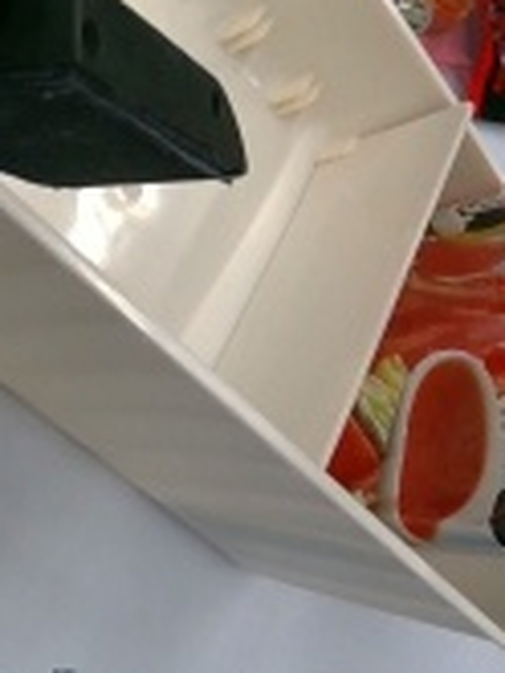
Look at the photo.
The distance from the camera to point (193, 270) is 25.1 cm.
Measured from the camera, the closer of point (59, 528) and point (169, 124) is point (169, 124).
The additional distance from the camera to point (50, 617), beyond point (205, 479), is 3.0 cm.
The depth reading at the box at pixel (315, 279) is 24.6 cm.
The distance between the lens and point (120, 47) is 7.4 cm.
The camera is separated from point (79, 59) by 6.7 cm.
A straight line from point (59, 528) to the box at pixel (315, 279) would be 9.5 cm long.
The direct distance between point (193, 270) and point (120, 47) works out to 17.8 cm.
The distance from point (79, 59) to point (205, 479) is 13.0 cm.
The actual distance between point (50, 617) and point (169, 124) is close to 16.8 cm.
